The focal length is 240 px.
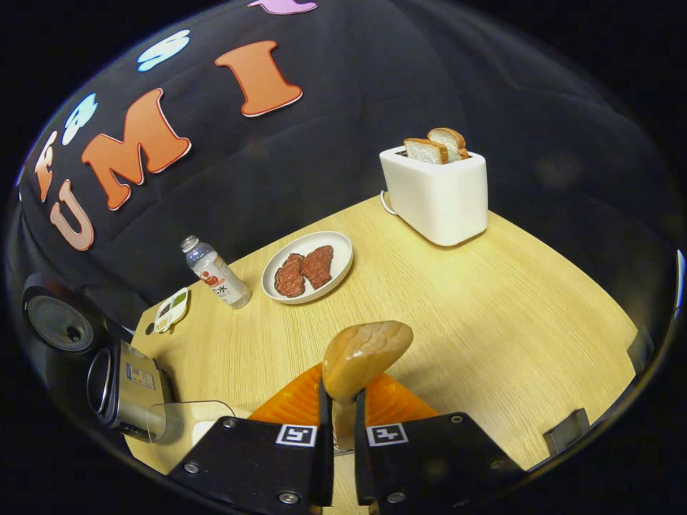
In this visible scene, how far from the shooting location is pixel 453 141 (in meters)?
0.282

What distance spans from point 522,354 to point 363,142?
633 millimetres

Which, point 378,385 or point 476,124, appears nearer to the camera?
point 378,385

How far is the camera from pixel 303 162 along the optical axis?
55.4 centimetres

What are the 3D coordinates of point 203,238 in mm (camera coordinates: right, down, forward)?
(-416, -66, 593)

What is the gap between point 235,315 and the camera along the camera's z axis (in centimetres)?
42.9

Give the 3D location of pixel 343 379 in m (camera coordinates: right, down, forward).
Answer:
(0.000, 0.063, 0.091)

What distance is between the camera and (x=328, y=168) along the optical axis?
58.6cm

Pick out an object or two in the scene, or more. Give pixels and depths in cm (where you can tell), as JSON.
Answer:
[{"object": "small bottle", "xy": [216, 273], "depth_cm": 38.2}, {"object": "white plate", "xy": [345, 247]}, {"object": "wooden table", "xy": [488, 307], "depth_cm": 25.2}, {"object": "small dish", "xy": [172, 310], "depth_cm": 51.7}, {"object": "cooker", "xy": [127, 383]}, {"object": "clear container", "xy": [195, 422]}]

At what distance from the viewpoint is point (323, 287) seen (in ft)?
1.204

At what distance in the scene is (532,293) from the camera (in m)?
0.234

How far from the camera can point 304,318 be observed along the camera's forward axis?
0.360m

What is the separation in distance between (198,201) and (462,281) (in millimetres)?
649

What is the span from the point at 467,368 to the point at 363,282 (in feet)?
0.742

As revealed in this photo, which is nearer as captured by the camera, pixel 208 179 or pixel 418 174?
pixel 418 174

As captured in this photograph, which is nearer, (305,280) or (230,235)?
(305,280)

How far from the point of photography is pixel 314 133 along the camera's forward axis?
513 mm

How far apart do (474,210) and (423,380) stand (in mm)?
286
